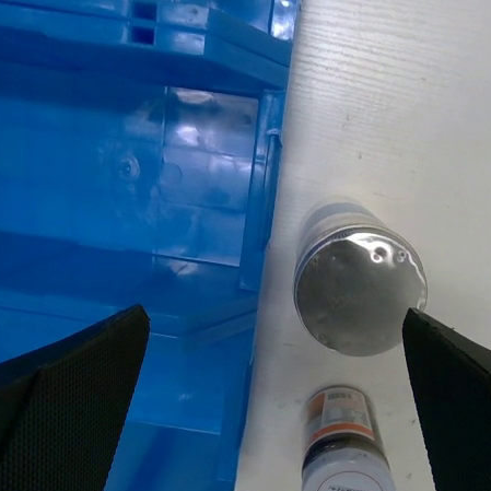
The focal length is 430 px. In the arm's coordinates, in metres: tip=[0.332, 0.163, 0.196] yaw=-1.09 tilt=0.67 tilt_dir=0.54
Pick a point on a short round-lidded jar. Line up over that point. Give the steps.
Short round-lidded jar: pixel (349, 489)
Where the gripper would land: (295, 237)
Gap right in the picture ≈ 0.040 m
Gap up in the picture ≈ -0.147 m
Picture right, in the arm's axes = (cos(yaw), sin(yaw)) = (cos(-1.09), sin(-1.09)) = (0.462, -0.887)
Picture up, in the arm's axes = (-sin(yaw), cos(yaw)) = (0.887, 0.462)
Move = gap right · picture right + gap up · picture up = 0.040 · (0.462, -0.887) + (-0.147) · (0.887, 0.462) = (-0.112, -0.103) m
Target = tip + move = (0.332, 0.163) + (-0.112, -0.103) = (0.220, 0.060) m
Distance to move = √((-0.112)² + (-0.103)²) = 0.152 m
Lined up already (within 0.02 m)? 0.152 ≥ 0.02, so no
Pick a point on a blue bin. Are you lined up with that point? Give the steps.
Blue bin: pixel (110, 126)
Where the gripper would land: (295, 237)
Gap right in the picture ≈ -0.135 m
Gap up in the picture ≈ 0.082 m
Picture right, in the arm's axes = (cos(yaw), sin(yaw)) = (cos(-1.09), sin(-1.09)) = (0.462, -0.887)
Picture up, in the arm's axes = (-sin(yaw), cos(yaw)) = (0.887, 0.462)
Move = gap right · picture right + gap up · picture up = -0.135 · (0.462, -0.887) + 0.082 · (0.887, 0.462) = (0.010, 0.158) m
Target = tip + move = (0.332, 0.163) + (0.010, 0.158) = (0.342, 0.321) m
Distance to move = √(0.010² + 0.158²) = 0.158 m
Lined up (within 0.02 m)? 0.158 ≥ 0.02, so no
